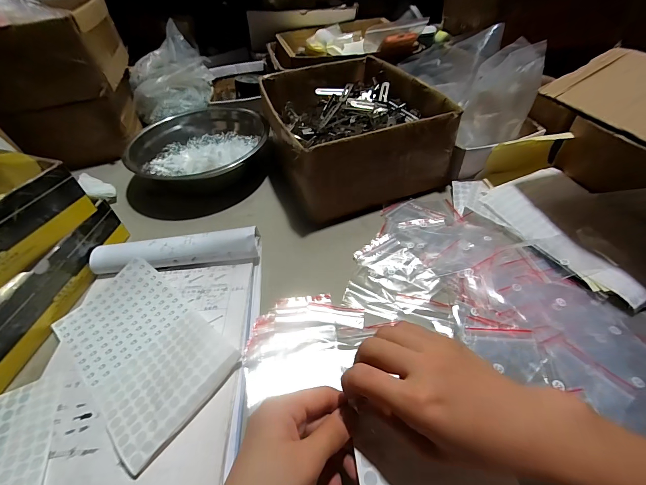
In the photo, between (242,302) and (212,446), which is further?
(242,302)

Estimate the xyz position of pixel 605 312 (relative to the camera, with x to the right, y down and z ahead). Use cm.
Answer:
(31.6, 7.9, 35.1)

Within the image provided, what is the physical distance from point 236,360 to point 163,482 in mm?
109

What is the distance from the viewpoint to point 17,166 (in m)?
0.383

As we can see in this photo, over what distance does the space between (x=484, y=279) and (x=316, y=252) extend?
0.219m

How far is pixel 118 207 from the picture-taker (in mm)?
527

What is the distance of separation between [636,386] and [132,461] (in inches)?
18.30

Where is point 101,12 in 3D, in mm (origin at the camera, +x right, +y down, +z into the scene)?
(-410, -426, 582)

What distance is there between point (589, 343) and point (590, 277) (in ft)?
0.294

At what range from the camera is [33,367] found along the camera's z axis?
0.346 m

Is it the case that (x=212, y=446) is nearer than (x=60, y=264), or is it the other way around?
(x=212, y=446)

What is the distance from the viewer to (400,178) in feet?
1.591

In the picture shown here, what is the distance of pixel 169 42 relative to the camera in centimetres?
68.5

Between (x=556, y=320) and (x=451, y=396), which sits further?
(x=556, y=320)

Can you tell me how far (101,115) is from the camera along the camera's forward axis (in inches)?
24.28

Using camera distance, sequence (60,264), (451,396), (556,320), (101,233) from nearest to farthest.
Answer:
(451,396)
(556,320)
(60,264)
(101,233)

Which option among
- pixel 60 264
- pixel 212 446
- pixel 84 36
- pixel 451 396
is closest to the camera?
pixel 451 396

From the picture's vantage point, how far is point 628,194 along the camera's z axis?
1.412 ft

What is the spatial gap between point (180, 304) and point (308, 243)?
18.5 cm

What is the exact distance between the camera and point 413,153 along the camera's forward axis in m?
0.468

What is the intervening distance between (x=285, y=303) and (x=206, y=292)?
0.104m

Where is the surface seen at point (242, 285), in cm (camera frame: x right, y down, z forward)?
(-10.2, 5.4, 39.9)

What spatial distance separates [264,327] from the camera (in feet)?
1.176
